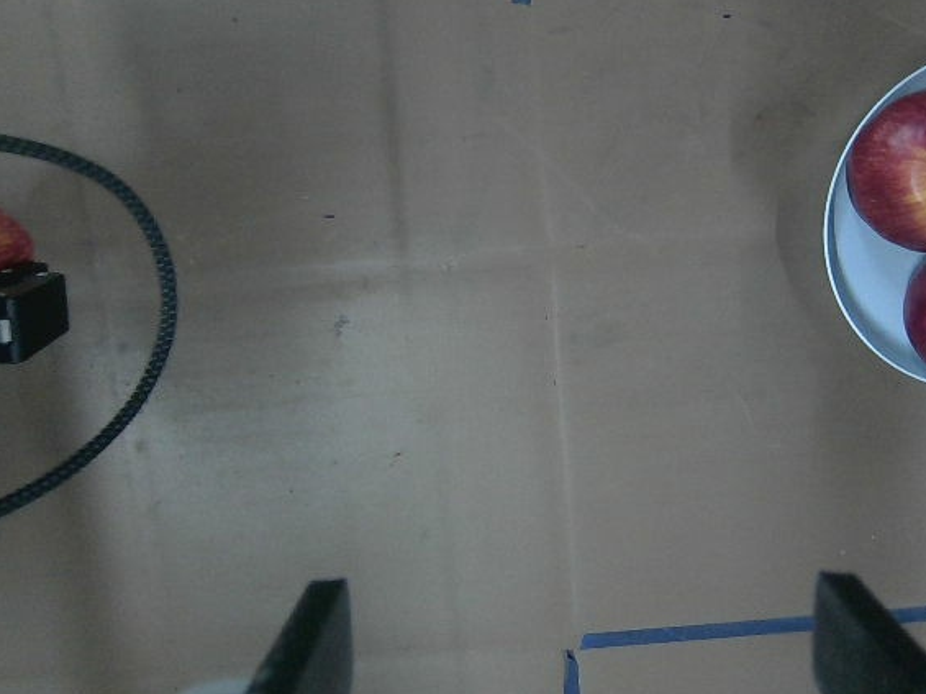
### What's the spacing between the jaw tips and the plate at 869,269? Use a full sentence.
The distance separating the plate at 869,269 from the fingertips is 33 cm.

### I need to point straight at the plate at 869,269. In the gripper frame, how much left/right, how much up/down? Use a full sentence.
In the gripper's frame, pointing the fingers straight at the plate at 869,269 calls for a shift of 18 cm to the right and 6 cm up.

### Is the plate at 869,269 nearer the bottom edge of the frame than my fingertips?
No.

